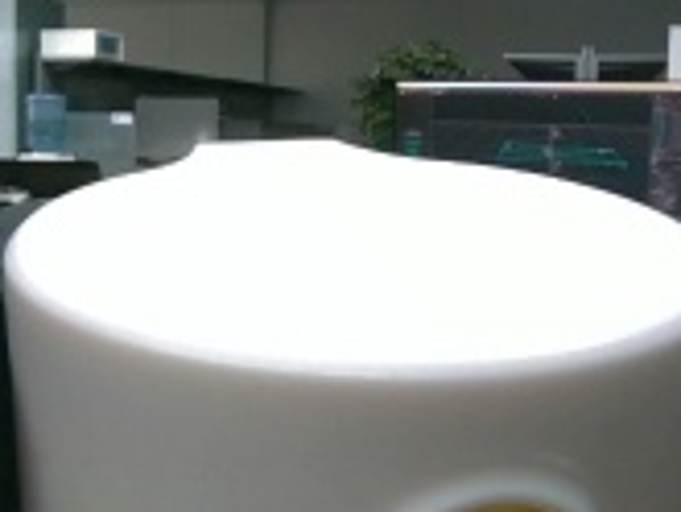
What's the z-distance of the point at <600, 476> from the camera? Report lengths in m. It's roughly 0.067 m from the lens.
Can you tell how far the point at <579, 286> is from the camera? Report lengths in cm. Somewhere near 7.5 cm.
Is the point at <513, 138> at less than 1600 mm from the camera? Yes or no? no
